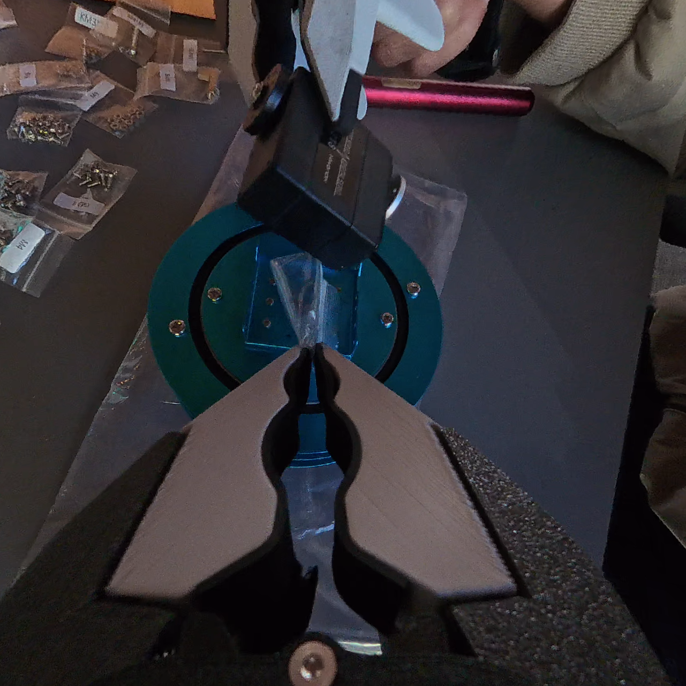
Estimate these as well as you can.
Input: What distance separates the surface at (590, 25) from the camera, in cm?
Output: 27.7 centimeters or so.
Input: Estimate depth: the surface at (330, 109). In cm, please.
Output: Close to 12.9 centimeters.
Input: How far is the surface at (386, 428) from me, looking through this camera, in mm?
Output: 95 millimeters.
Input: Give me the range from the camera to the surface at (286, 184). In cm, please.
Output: Roughly 11.8 centimeters from the viewpoint.
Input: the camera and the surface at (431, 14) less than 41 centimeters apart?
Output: yes
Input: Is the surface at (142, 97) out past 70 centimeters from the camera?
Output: no
